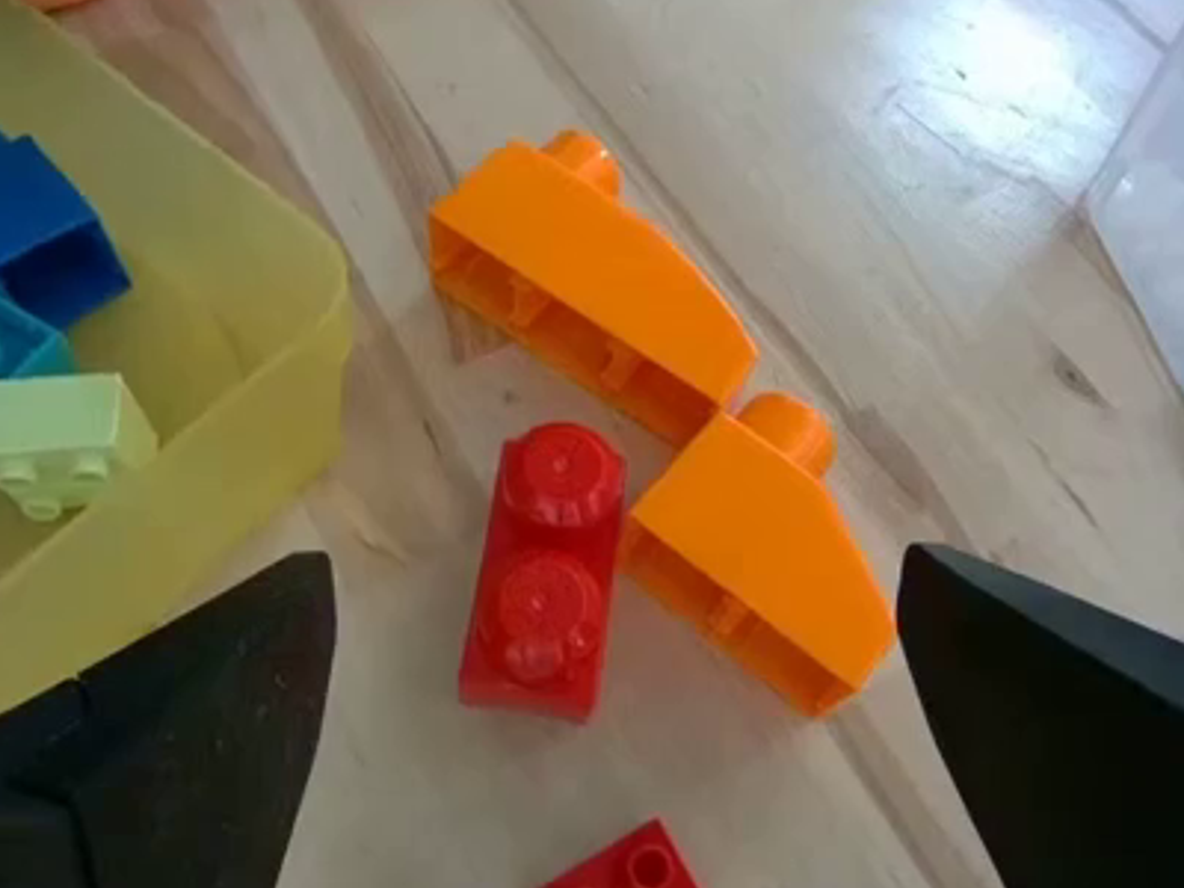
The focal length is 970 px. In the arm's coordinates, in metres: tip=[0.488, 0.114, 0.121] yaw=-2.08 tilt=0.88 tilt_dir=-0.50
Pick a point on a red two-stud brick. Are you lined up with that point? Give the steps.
Red two-stud brick: at (546, 569)
Spot straight below the gripper: (597, 795)
Error right in the picture ~ -0.012 m
Error up in the picture ~ 0.039 m
Picture right, in the arm's axes = (cos(yaw), sin(yaw)) = (cos(-2.08), sin(-2.08)) = (-0.487, -0.873)
Picture up, in the arm's axes = (-sin(yaw), cos(yaw)) = (0.873, -0.487)
Move = error right * picture right + error up * picture up = -0.012 * (-0.487, -0.873) + 0.039 * (0.873, -0.487) = (0.040, -0.009) m
New position = tip + move = (0.488, 0.114) + (0.040, -0.009) = (0.528, 0.105) m
Length of the move = sqrt(0.040**2 + (-0.009)**2) = 0.041 m
Lined up (within 0.02 m)? 0.041 >= 0.02, so no
